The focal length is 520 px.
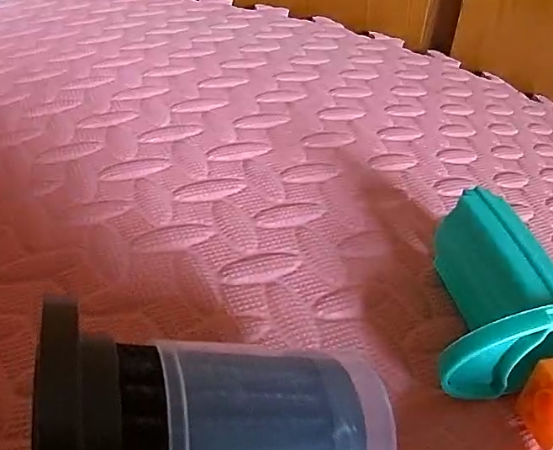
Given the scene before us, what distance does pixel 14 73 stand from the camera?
0.259 m

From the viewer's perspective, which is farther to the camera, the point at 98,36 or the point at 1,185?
the point at 98,36

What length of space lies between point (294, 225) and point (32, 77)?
0.565 feet

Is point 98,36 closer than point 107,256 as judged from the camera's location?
No

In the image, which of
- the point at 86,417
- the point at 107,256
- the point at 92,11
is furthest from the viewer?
the point at 92,11

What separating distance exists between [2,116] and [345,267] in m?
0.173

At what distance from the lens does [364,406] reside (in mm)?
91

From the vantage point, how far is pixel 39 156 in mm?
199

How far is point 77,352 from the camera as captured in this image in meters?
0.076

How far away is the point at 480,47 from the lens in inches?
14.70

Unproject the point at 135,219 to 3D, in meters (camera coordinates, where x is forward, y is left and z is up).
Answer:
(0.176, 0.049, 0.002)

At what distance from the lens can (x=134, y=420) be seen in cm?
7.3

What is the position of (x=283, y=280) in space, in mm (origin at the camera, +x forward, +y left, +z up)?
(166, -2, -18)

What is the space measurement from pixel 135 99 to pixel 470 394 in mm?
195

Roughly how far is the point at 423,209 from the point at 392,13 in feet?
0.771

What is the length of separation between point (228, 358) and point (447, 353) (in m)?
0.067

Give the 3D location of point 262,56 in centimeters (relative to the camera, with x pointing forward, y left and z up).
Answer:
(30.7, 0.4, 10.3)

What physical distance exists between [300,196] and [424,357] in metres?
0.079

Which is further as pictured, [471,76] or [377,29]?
[377,29]

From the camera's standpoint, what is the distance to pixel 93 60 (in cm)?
27.8

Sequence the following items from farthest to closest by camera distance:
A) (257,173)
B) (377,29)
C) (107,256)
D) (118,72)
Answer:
1. (377,29)
2. (118,72)
3. (257,173)
4. (107,256)

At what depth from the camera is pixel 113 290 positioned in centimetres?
15.0

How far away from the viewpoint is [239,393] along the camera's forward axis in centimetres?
8.4
